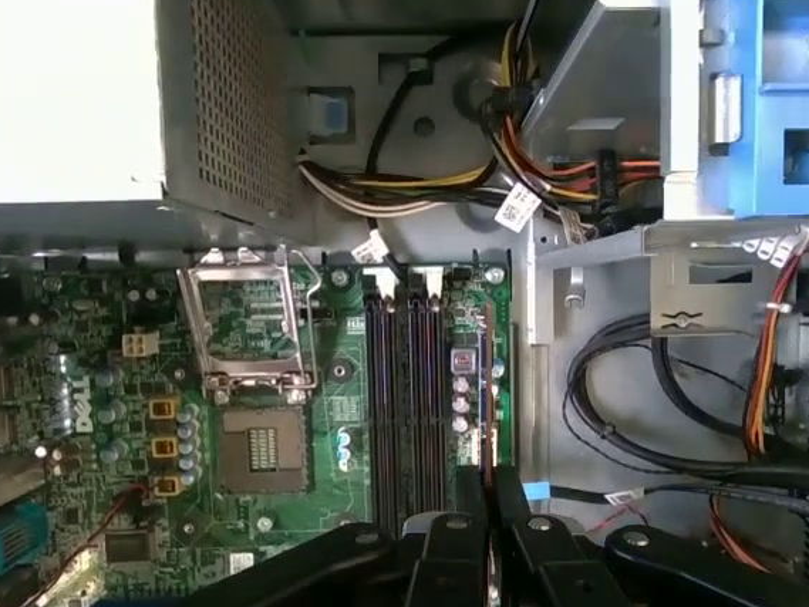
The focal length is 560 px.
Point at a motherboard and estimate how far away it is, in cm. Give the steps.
Location: (188, 466)
Edges: (30, 465), (509, 459)
Size in pixels = √((509 − 30)² + (465 − 459)²) = 479 px
True size ≈ 22.5 cm
Depth = focal length × true size ÷ size in pixels = 560 × 22.5 ÷ 479 = 26.3 cm
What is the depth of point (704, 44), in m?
0.116
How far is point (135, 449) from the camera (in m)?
0.262
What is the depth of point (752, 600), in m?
0.088
